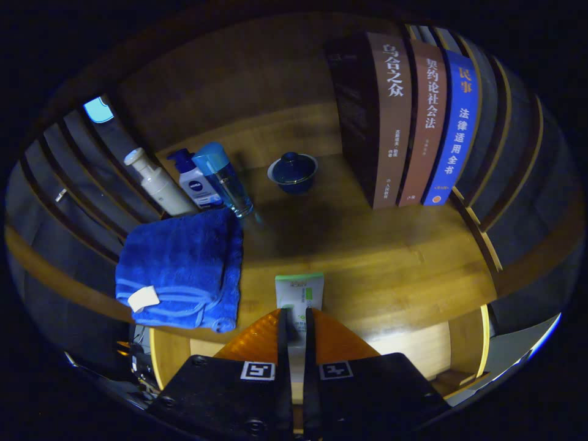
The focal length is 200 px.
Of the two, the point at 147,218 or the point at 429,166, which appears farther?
the point at 147,218

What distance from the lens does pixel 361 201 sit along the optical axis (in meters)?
0.281

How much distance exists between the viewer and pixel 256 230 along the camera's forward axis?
0.286 m

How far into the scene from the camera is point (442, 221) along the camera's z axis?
22.6cm

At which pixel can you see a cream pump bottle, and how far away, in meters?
(158, 184), 0.244 meters

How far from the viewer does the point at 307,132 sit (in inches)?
12.37

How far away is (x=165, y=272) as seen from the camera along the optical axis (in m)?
0.194

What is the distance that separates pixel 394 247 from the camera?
22.3cm

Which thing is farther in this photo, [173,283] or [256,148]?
[256,148]

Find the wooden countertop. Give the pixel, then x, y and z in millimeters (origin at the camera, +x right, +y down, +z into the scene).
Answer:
(403,257), at (132, 50, 212)

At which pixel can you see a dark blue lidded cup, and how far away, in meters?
[293,171], 0.277 meters

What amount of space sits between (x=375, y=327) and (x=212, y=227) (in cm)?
22.7

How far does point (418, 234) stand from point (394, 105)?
0.181m

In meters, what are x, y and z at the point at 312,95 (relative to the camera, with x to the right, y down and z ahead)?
(0.028, -0.223, 0.254)

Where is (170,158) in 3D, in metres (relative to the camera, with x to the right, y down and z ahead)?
(-0.178, -0.104, 0.238)

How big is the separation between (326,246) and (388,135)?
16.6cm

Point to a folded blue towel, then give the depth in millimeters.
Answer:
(180, 269), 193 millimeters

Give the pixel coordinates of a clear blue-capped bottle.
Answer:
[223,177]

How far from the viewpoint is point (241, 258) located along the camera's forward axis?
253 millimetres

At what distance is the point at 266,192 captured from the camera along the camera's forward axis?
336 mm

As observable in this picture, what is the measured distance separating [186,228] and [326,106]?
0.293 metres

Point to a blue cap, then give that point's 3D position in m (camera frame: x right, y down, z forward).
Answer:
(211,156), at (-0.095, -0.085, 0.207)

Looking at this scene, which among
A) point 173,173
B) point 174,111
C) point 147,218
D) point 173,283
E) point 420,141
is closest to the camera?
point 420,141
